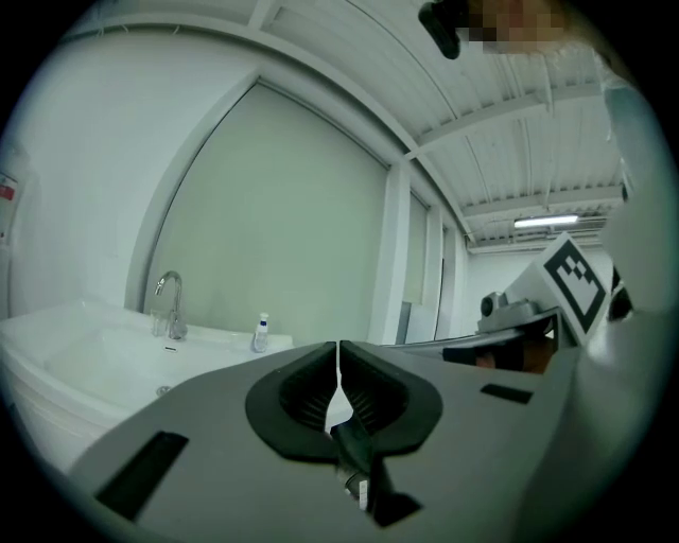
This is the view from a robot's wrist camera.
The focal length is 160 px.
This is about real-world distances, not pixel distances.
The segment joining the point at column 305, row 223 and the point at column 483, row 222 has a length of 359.0 cm.
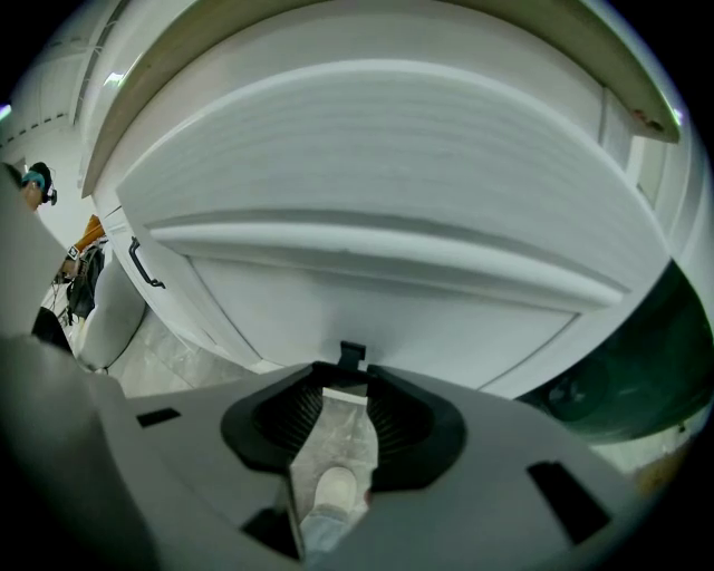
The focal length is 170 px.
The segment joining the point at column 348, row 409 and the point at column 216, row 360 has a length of 58.8 cm.
